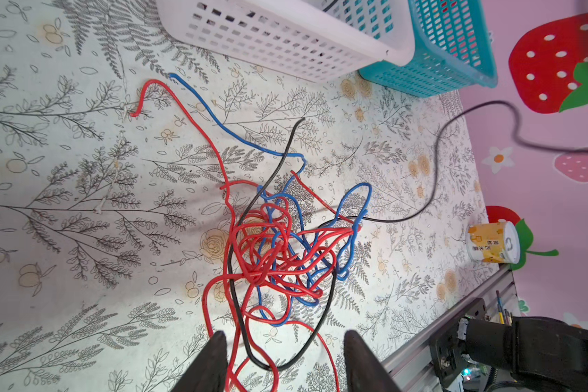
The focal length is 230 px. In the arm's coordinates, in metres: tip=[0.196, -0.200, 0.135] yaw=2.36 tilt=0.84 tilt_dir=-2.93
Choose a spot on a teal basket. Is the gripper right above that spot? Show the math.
Teal basket: pixel (453, 62)
Spot straight below the gripper: (206, 302)
Offset right in the image: about 0.261 m
Offset up in the image: about 0.261 m
Image right, in the arm's axes = (cos(yaw), sin(yaw)) = (cos(2.36), sin(2.36)) = (-0.710, 0.704)
Image up, in the arm's axes = (-sin(yaw), cos(yaw)) = (-0.704, -0.710)
Move = offset right * image right + offset up * image up = 0.261 * (-0.710, 0.704) + 0.261 * (-0.704, -0.710) = (-0.369, -0.002) m
New position = tip + move = (0.196, -0.200) + (-0.369, -0.002) = (-0.173, -0.202) m
Distance to move = sqrt((-0.369)^2 + (-0.002)^2) = 0.369 m
Lined up (within 0.02 m)? 0.369 >= 0.02, so no
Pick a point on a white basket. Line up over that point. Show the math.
White basket: pixel (272, 29)
Spot straight below the gripper: (206, 302)
Offset right in the image: about 0.020 m
Offset up in the image: about 0.203 m
Image right, in the arm's axes = (cos(yaw), sin(yaw)) = (cos(2.36), sin(2.36)) = (-0.710, 0.704)
Image up, in the arm's axes = (-sin(yaw), cos(yaw)) = (-0.704, -0.710)
Move = offset right * image right + offset up * image up = 0.020 * (-0.710, 0.704) + 0.203 * (-0.704, -0.710) = (-0.157, -0.130) m
New position = tip + move = (0.196, -0.200) + (-0.157, -0.130) = (0.039, -0.330) m
Distance to move = sqrt((-0.157)^2 + (-0.130)^2) = 0.204 m
Already lined up (within 0.02 m)? 0.204 >= 0.02, so no
